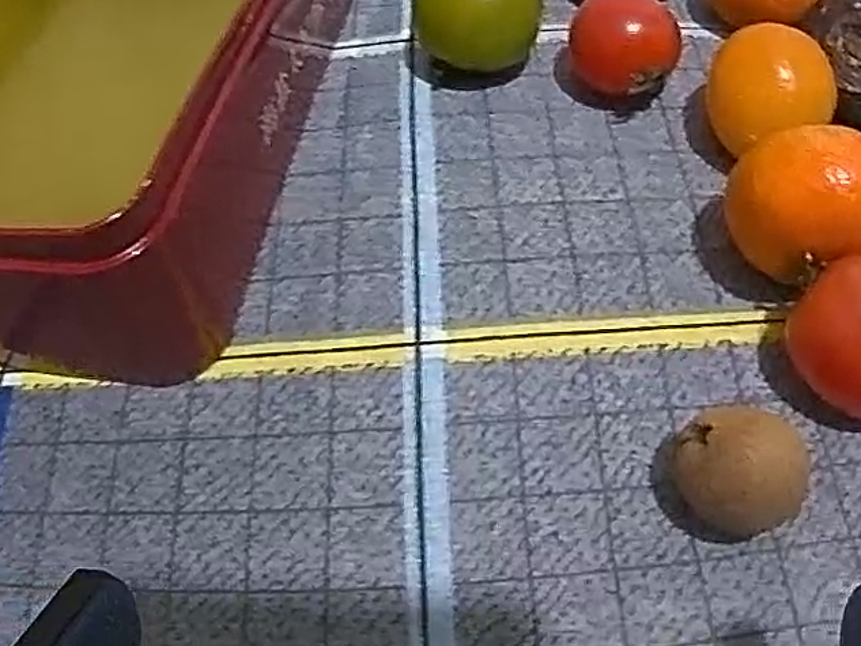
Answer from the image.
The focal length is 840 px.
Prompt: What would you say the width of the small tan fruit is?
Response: 2.5 cm.

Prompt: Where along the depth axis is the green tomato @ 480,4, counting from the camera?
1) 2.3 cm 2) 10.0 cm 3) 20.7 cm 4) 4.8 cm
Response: 3)

